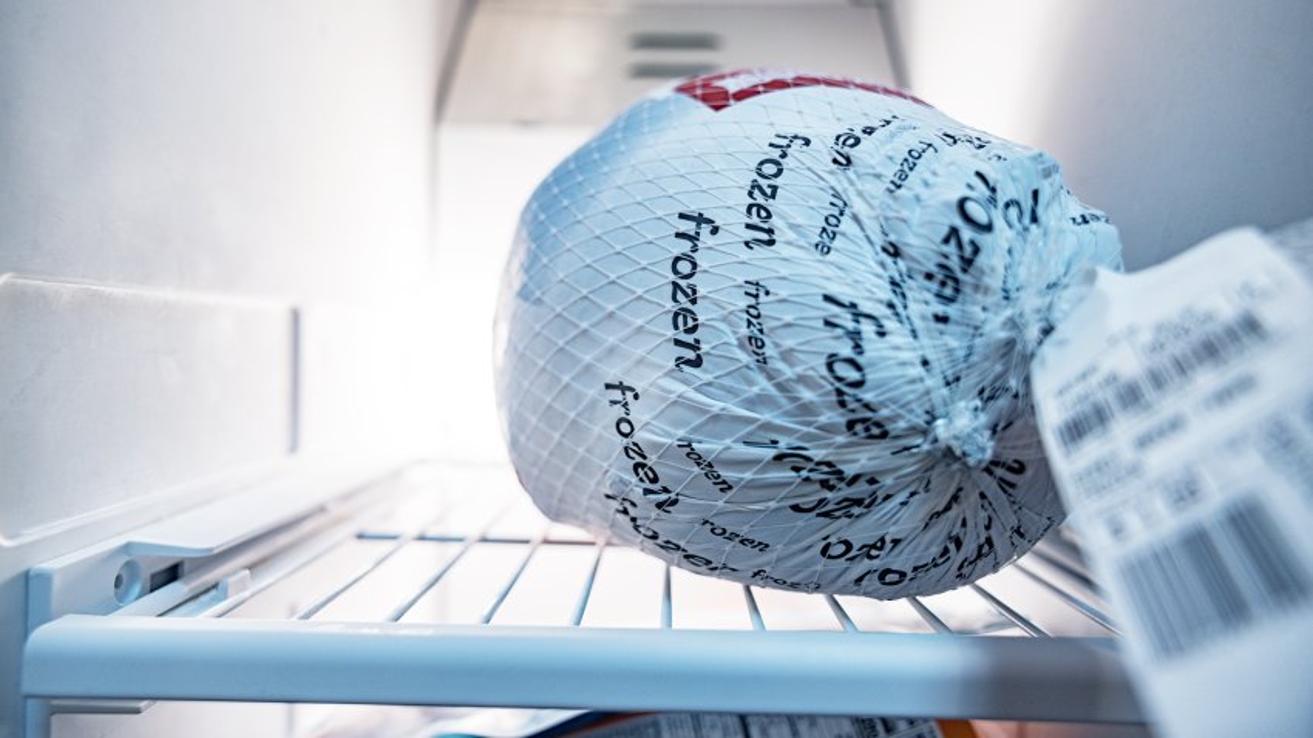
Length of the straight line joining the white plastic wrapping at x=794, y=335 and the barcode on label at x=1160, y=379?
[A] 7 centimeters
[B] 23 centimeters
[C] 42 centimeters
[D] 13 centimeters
[D]
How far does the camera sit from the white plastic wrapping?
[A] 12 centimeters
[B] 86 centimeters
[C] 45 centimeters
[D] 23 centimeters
[C]
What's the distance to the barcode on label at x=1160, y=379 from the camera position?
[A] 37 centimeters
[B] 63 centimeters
[A]
